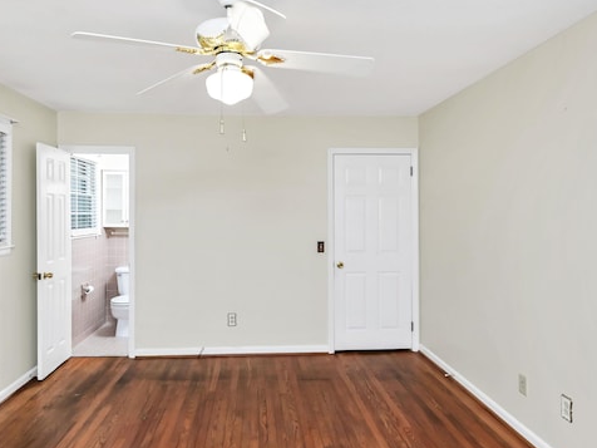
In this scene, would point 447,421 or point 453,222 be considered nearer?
point 447,421

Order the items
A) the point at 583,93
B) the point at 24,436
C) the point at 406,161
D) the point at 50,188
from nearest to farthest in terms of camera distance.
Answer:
the point at 583,93
the point at 24,436
the point at 50,188
the point at 406,161

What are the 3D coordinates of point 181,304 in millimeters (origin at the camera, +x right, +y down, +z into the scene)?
(-1157, 790, 4054)

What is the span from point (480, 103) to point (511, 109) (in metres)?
0.39

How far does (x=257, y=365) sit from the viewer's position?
12.5ft

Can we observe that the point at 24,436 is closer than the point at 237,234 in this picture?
Yes

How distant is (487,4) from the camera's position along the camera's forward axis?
6.55 ft

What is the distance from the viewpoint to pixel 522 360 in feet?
8.78

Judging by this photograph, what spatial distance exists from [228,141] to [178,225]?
0.97 meters

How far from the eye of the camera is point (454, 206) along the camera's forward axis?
355 centimetres

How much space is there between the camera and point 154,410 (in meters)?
2.92

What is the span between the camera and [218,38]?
67.8 inches

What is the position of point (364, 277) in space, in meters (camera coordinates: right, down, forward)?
(0.67, 0.55, 4.27)

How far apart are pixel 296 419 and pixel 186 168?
2501 mm

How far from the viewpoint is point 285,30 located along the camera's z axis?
2.23 meters

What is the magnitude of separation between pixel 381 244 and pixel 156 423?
262 cm

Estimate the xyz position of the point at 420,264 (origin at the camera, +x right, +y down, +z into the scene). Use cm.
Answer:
(124, 41, 425)

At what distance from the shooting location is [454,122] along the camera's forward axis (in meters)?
3.55

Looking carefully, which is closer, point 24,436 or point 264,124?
point 24,436

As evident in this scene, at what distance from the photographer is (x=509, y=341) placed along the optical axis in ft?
9.19

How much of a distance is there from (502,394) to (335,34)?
101 inches

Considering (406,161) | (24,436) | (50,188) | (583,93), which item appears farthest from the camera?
(406,161)

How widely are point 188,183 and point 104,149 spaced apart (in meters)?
0.87
